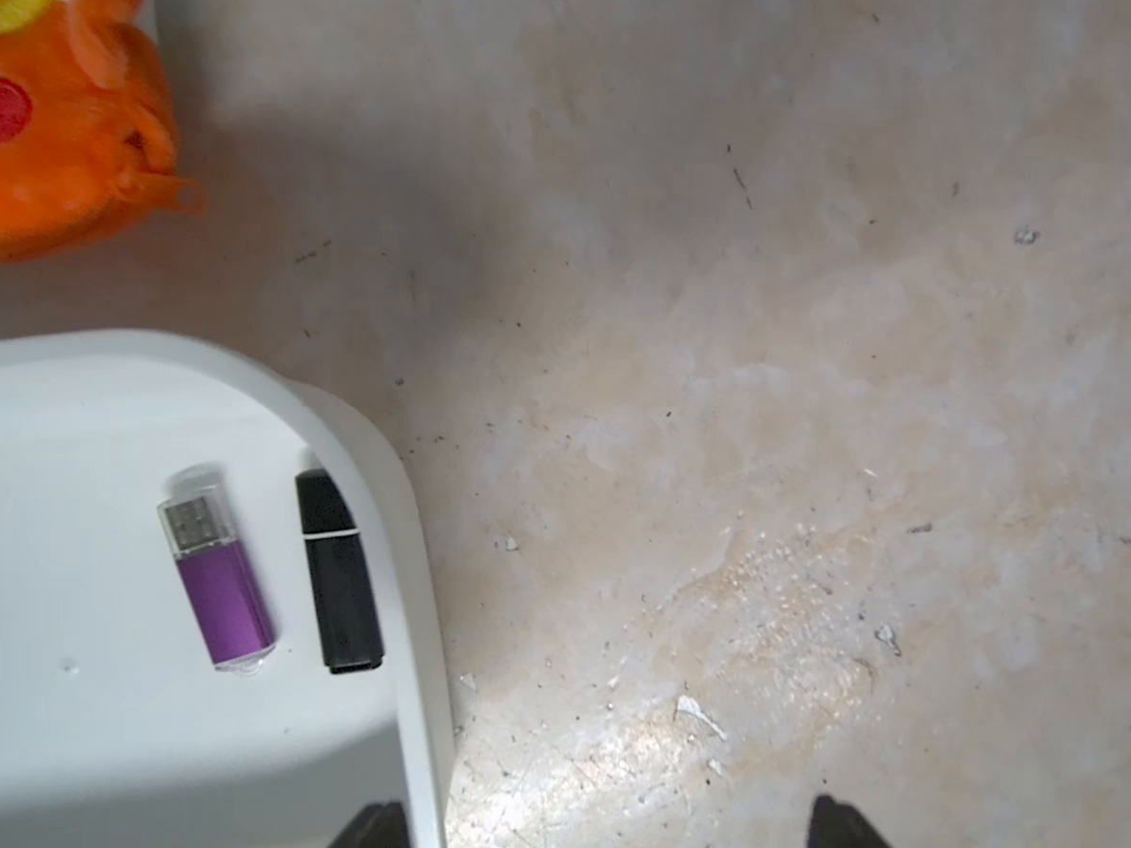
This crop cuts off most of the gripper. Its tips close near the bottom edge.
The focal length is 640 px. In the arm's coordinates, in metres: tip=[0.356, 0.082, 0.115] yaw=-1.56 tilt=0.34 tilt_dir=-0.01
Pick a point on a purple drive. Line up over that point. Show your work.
Purple drive: pixel (196, 516)
Going straight down, the gripper lands at: (584, 608)
Error right in the image ~ -0.114 m
Error up in the image ~ 0.028 m
Image right, in the arm's axes = (cos(yaw), sin(yaw)) = (cos(-1.56), sin(-1.56)) = (0.011, -1.000)
Image up, in the arm's axes = (-sin(yaw), cos(yaw)) = (1.000, 0.011)
Move = error right * image right + error up * image up = -0.114 * (0.011, -1.000) + 0.028 * (1.000, 0.011) = (0.027, 0.114) m
New position = tip + move = (0.356, 0.082) + (0.027, 0.114) = (0.383, 0.196) m
Distance to move = sqrt(0.027**2 + 0.114**2) = 0.117 m
Lined up before the move (within 0.02 m)? 0.117 >= 0.02, so no
